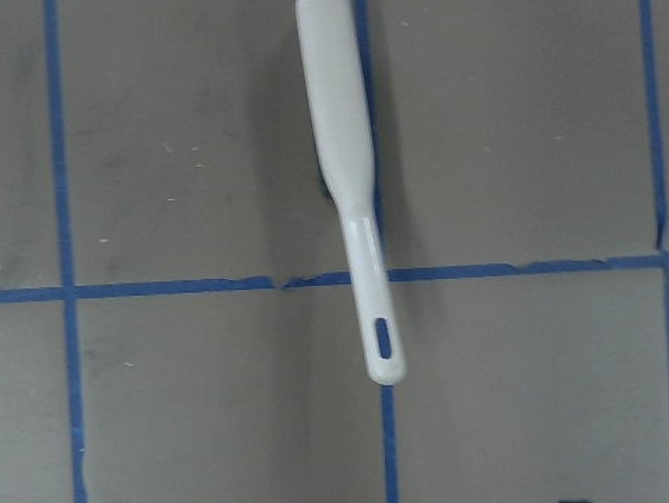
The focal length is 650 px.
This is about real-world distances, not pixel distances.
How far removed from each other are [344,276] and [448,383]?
4.61 inches

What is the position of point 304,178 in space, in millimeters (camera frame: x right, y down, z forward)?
(-23, -56, 503)

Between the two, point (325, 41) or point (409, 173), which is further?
point (409, 173)

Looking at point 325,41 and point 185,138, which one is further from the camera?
point 185,138

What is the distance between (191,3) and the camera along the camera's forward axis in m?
0.498

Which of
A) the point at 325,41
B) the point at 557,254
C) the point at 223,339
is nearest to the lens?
the point at 325,41

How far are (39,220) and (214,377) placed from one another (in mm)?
175

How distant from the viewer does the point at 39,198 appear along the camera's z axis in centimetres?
47.7

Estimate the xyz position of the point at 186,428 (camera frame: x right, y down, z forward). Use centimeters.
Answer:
(-11.2, 13.4, 48.3)

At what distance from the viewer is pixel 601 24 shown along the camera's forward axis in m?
0.539

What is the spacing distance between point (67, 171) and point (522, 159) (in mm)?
351

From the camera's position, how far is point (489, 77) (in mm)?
525

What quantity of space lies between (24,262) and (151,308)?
0.327 ft

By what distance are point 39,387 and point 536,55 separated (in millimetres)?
462

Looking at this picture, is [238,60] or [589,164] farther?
[589,164]

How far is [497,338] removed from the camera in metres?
0.517

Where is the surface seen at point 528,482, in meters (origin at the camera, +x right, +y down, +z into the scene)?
(0.154, 0.184, 0.515)

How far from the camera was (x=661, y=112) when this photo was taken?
54.3 cm

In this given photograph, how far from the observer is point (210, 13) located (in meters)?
0.499

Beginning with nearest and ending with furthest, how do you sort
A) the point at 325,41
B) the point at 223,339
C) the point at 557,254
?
the point at 325,41 < the point at 223,339 < the point at 557,254

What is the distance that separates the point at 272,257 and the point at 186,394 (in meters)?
0.123

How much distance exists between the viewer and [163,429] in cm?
48.1

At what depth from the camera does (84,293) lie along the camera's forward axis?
47.8 centimetres
